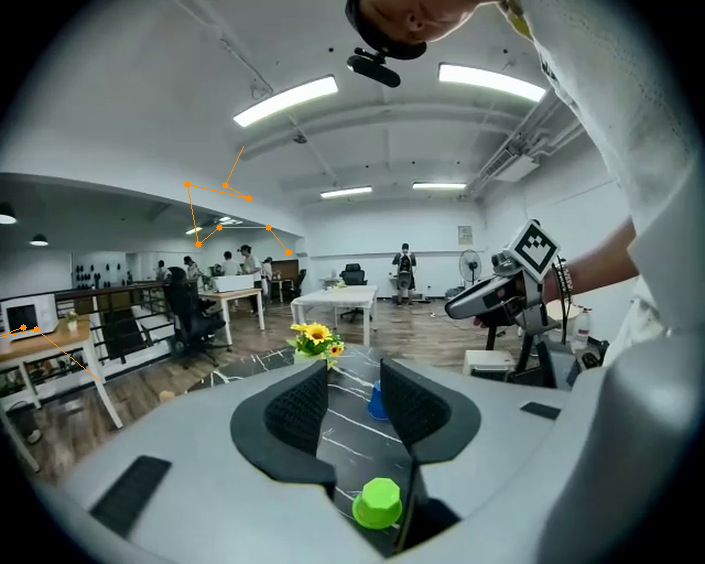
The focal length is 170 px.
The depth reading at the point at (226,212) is 2.57 m.
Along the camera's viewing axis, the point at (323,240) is 5.35 m out.
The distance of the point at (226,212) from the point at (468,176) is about 5.64 m.
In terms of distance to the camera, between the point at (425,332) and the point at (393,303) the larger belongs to the point at (393,303).
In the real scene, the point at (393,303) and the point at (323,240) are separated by 3.01 m, point to point.
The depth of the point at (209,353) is 1.77 m.
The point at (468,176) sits 3.39 m from the camera.
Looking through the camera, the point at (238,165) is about 2.61 m away.
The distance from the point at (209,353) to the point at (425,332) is 3.35 m.
